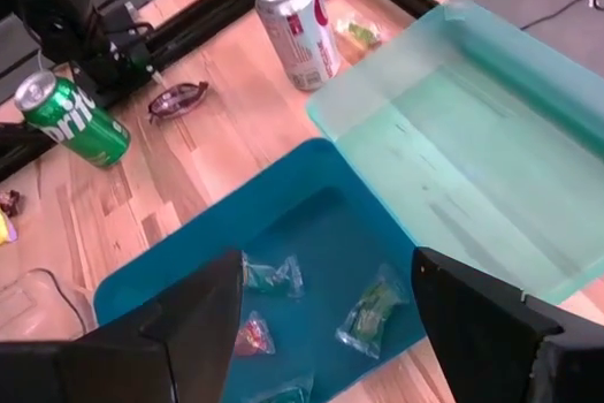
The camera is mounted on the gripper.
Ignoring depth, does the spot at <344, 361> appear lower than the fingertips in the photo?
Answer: Yes.
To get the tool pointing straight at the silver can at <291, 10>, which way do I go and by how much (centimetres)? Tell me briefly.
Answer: 1.6 centimetres to the left and 9.8 centimetres up.
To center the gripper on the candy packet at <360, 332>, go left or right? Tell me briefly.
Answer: Right, I think.
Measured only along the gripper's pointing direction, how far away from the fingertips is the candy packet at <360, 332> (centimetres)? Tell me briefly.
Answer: Estimated 14.9 centimetres.
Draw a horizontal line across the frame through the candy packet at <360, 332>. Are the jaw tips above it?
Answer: Yes.
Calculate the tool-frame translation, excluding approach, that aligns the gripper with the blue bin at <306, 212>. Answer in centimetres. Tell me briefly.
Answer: Move 0.1 centimetres to the left and 8.9 centimetres down.
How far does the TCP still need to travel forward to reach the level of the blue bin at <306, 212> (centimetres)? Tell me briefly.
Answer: 25.2 centimetres from the fingertips.
